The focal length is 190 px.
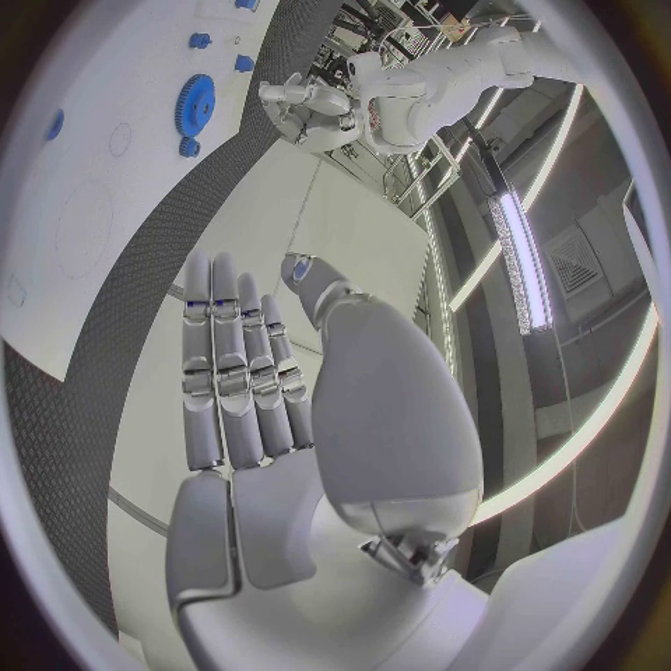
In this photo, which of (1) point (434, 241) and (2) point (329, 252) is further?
(1) point (434, 241)

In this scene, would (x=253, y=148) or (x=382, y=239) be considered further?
(x=382, y=239)

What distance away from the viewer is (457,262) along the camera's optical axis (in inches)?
92.06

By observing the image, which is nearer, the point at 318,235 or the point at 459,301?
the point at 318,235

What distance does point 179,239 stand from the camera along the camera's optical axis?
233 millimetres

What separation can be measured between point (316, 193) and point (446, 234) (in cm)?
241.2

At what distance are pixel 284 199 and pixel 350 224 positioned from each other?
17.57 inches

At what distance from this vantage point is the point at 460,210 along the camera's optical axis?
92.22 inches

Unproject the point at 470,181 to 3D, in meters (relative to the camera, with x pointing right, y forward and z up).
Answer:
(2.347, 2.200, 2.054)

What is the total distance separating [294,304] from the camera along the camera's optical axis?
107.2 centimetres

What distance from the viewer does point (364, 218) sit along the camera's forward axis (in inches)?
46.43

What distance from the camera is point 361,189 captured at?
44.59 inches

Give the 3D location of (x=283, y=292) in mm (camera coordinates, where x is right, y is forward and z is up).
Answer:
(-266, 1066, 197)

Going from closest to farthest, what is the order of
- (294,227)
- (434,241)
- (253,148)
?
(253,148), (294,227), (434,241)

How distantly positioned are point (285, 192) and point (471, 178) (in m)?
3.176

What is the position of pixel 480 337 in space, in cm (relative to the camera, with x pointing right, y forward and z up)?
(198.9, 201.6, -2.3)

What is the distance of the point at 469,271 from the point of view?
7.108 feet

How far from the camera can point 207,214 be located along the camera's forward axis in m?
0.291

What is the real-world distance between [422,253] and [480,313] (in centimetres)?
153.0

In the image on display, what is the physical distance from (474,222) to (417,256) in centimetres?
194.5

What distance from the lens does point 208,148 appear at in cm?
19.3

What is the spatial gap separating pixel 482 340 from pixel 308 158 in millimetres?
2532

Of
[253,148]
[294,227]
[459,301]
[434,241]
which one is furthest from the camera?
[434,241]
